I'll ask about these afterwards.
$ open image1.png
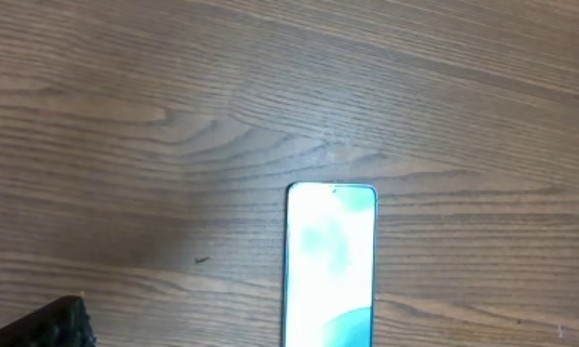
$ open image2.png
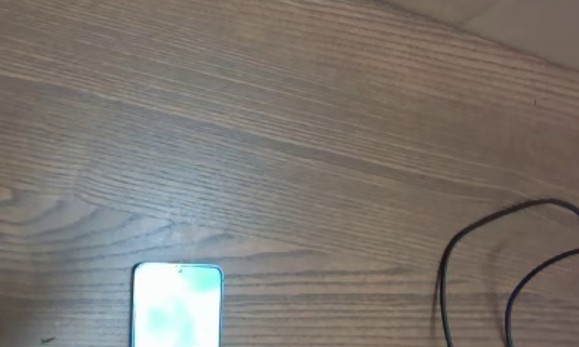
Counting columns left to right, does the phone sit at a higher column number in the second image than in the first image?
No

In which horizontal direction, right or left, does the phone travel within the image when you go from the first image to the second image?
Left

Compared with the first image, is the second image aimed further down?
No

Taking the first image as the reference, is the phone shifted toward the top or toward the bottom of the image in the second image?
Toward the bottom

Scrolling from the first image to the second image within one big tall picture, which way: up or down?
Up

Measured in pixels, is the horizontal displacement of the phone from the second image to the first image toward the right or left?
Right

